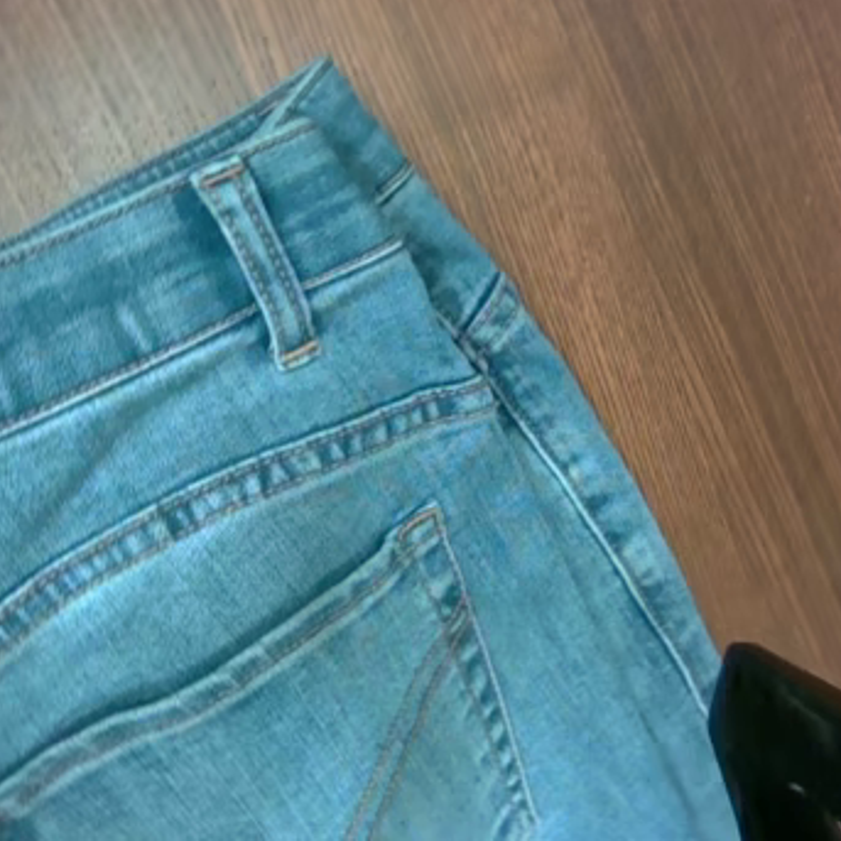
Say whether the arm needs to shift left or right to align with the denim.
Left
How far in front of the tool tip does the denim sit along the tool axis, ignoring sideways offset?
About 11.4 cm
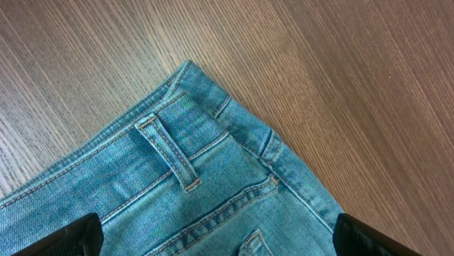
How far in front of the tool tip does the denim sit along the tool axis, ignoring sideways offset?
About 7.3 cm
